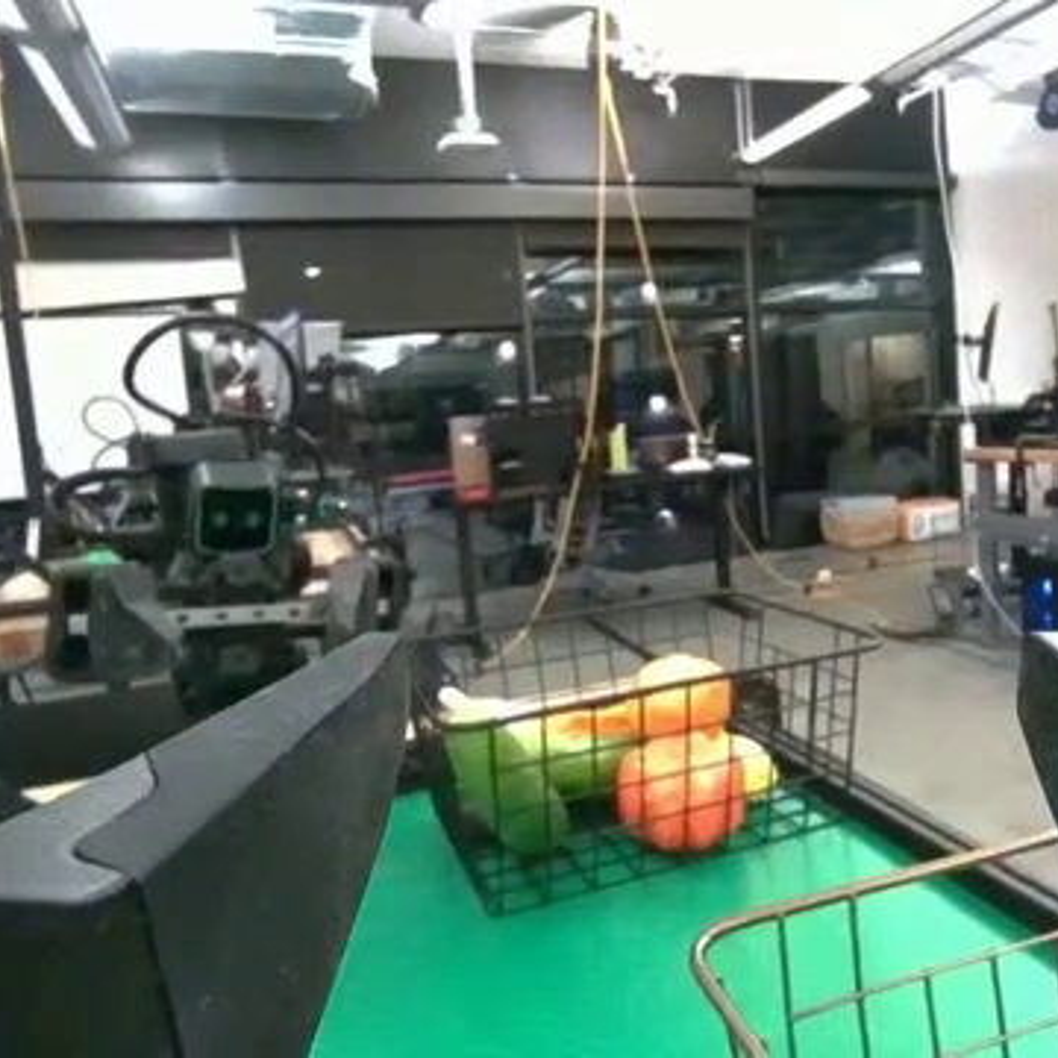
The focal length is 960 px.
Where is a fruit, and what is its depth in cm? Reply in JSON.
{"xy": [683, 774], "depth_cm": 58.5}
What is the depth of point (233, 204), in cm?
413.2
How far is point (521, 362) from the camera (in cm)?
457.7
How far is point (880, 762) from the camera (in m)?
2.843
